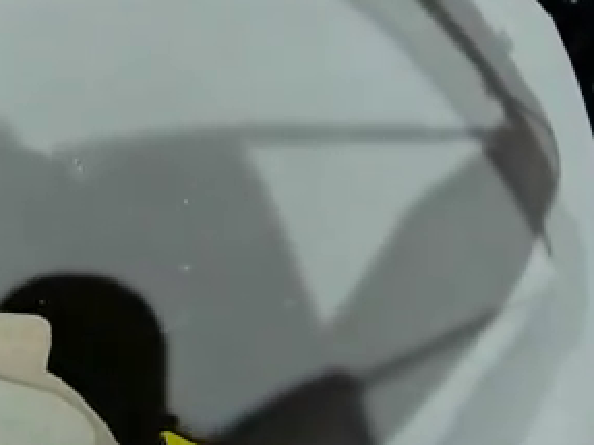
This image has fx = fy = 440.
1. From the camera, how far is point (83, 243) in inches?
About 5.7 inches.
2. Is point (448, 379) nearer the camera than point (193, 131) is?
No.
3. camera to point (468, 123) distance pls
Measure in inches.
About 12.1 inches.
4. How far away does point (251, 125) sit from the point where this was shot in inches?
About 7.6 inches.
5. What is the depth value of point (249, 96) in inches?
About 7.7 inches.
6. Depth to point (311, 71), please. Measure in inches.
About 8.7 inches.
